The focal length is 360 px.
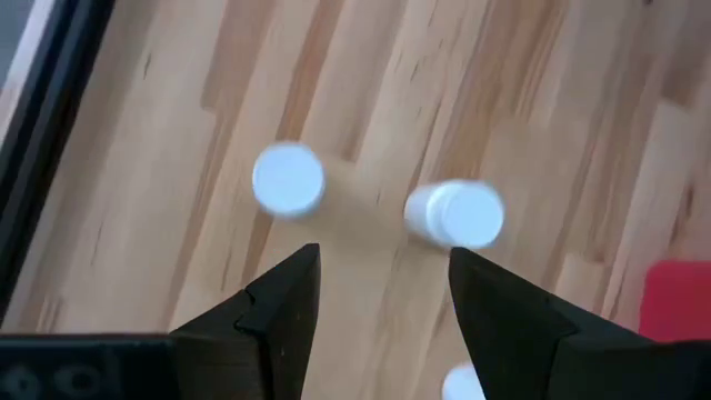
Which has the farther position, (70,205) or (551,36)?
(551,36)

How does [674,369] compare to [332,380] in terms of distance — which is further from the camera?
[332,380]

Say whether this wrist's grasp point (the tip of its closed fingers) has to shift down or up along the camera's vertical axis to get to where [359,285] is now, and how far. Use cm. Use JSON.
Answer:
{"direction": "down", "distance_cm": 3.9}

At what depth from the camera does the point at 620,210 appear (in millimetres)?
287

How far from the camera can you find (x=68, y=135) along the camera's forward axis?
0.749 ft

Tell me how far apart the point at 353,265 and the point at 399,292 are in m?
0.039

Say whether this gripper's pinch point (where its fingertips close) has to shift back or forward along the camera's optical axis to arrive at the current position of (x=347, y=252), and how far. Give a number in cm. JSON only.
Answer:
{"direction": "forward", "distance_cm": 14.6}

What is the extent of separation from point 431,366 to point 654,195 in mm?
230

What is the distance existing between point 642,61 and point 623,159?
8.3cm

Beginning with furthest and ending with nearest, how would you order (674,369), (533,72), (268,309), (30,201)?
(533,72), (30,201), (268,309), (674,369)

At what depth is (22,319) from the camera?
0.733 feet

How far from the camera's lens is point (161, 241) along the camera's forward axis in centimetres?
23.7

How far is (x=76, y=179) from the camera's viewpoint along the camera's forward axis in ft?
0.751

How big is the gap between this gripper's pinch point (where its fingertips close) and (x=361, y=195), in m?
0.150

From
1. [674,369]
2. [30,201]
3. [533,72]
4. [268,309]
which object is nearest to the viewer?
[674,369]

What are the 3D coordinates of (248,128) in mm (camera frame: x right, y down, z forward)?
(-75, -51, 246)

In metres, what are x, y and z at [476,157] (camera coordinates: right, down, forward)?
(0.089, -0.035, 0.270)

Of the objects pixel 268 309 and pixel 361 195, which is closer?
pixel 268 309

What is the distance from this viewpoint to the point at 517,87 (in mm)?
276

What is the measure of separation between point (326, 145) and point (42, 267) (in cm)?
19.7

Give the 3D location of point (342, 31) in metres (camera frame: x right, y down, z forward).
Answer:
(-0.011, -0.123, 0.256)

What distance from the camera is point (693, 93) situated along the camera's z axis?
298 millimetres

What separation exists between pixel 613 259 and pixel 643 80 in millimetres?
149

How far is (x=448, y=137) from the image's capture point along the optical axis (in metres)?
0.267

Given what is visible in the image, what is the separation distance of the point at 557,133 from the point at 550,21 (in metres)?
0.089

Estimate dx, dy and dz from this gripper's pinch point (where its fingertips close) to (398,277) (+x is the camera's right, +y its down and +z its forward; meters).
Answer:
(0.019, 0.034, 0.151)

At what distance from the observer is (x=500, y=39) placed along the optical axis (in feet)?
0.899
